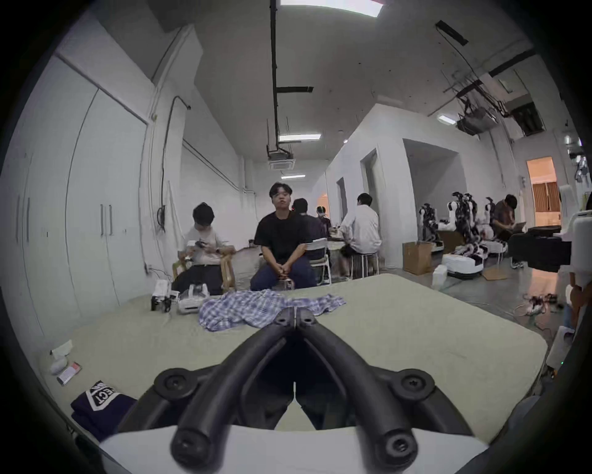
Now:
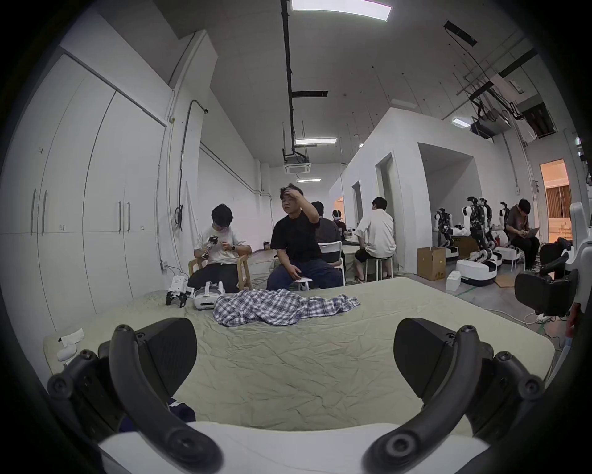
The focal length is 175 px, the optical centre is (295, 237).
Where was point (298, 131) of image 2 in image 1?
[282, 127]
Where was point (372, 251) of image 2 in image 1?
[356, 247]
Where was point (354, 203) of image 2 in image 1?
[338, 199]
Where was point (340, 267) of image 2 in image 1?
[326, 264]
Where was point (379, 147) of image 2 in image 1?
[363, 143]
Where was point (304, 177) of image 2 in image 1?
[288, 174]
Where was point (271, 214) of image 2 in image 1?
[255, 211]
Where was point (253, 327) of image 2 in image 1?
[238, 330]
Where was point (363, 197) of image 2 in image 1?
[348, 193]
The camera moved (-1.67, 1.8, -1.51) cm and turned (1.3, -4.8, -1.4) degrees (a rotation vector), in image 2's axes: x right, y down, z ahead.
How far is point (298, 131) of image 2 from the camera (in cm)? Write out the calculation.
In image 1: (282, 127)
Lens distortion: too large to triangulate
Depth by eye ≈ 671.3 cm
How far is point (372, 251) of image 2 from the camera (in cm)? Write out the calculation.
In image 1: (356, 247)
Lens distortion: small
Without the rotation = (356, 247) rotated by (-1.3, 4.8, 1.4) degrees = (373, 253)
Disparity in y = 253 - 251 = 2 px, too small to triangulate
Depth by eye ≈ 214.0 cm
